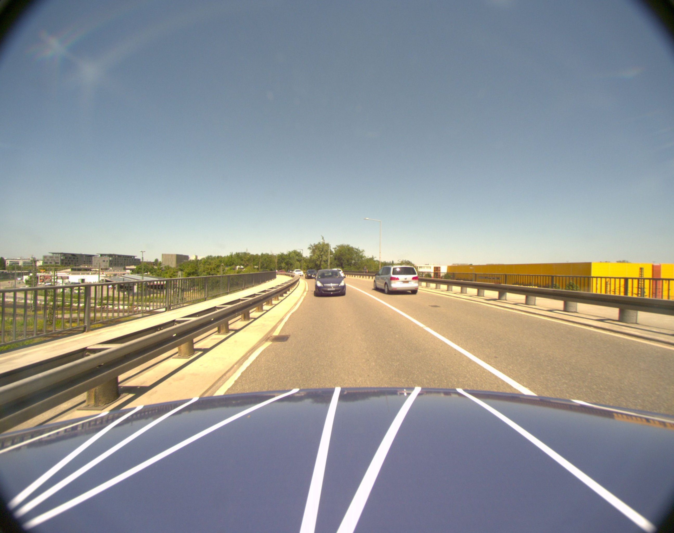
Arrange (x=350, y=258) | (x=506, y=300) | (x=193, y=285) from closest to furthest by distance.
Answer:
(x=193, y=285)
(x=506, y=300)
(x=350, y=258)

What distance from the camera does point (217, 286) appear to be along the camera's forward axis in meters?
10.7

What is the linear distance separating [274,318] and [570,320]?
8648 mm

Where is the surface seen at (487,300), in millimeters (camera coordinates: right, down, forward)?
(6763, 1412, 10725)

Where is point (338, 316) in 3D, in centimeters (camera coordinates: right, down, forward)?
(3, 164, 822)

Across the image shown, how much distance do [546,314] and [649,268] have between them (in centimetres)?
12196

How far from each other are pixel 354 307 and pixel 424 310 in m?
2.79

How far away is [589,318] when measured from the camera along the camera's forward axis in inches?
272

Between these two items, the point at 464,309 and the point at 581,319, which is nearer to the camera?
the point at 581,319

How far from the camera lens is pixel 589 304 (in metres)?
6.12

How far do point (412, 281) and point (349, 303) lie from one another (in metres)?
3.44

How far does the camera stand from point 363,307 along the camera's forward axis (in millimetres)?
9854

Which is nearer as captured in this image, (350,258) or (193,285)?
(193,285)

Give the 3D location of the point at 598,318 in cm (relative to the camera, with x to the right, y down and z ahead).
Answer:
(760, 143, 692)

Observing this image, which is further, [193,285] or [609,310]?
[193,285]

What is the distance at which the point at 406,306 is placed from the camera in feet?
32.7

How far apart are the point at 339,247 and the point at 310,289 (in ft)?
187

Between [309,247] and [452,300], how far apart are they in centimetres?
6557

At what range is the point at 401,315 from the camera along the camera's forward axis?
8148mm

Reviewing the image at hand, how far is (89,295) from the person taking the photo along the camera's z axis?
5042 mm

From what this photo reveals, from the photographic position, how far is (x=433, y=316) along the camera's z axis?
7.87 meters

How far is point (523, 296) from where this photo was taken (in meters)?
8.13

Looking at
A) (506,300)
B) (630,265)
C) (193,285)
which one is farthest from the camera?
(630,265)
